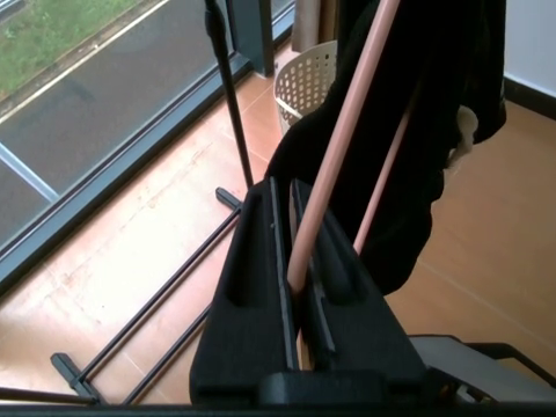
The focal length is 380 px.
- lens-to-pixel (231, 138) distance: 1.55 m
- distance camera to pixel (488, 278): 1.22 m
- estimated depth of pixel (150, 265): 1.30 m
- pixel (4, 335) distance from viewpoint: 1.20 m
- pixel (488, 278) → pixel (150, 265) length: 1.11 m
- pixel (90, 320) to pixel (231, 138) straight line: 0.85 m
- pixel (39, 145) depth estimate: 1.18 m
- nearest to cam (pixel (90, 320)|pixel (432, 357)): pixel (432, 357)
